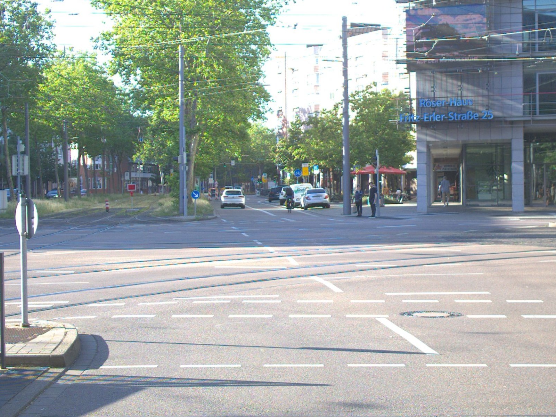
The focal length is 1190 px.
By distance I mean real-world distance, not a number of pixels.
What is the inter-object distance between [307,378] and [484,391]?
147 centimetres

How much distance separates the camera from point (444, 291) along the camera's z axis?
17525 millimetres

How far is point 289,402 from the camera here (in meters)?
8.52

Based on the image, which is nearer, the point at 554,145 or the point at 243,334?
the point at 243,334

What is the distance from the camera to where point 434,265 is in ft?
76.3

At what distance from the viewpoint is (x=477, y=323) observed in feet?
44.6

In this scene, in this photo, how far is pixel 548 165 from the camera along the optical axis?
2828 inches

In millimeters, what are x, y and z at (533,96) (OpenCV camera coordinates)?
(13432, -5878, 62419)

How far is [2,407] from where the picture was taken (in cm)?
834

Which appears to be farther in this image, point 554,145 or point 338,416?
point 554,145

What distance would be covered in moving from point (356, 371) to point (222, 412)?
204 cm

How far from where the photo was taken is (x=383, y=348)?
1150cm

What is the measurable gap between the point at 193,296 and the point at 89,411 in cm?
907

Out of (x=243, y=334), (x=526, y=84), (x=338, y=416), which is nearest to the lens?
(x=338, y=416)

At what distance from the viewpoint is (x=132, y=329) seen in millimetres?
12977

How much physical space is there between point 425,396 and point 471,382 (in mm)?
695

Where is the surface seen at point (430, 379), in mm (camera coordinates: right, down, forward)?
(1223, 1370, 9575)

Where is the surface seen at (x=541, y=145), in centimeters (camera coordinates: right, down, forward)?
(1498, -354, 6745)

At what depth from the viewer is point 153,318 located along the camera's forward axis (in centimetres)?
1418

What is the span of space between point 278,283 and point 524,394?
10.6m

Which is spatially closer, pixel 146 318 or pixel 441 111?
pixel 146 318

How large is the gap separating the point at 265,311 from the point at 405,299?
2.46 meters

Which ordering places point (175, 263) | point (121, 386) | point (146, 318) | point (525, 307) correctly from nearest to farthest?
point (121, 386) → point (146, 318) → point (525, 307) → point (175, 263)
